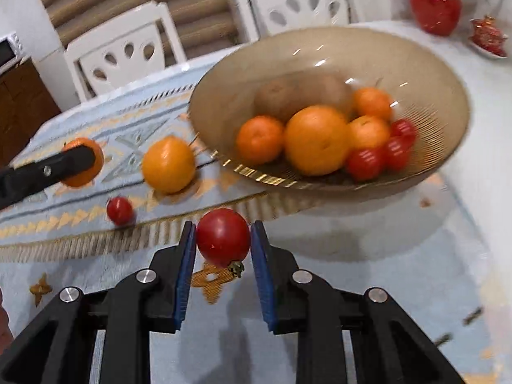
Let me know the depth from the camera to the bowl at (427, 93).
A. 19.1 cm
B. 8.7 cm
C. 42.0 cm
A

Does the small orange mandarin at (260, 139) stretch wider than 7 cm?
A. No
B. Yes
A

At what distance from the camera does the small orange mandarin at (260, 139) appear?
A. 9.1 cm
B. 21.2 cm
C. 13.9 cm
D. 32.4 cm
B

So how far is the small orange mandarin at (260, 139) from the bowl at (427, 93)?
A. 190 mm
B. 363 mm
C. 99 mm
A

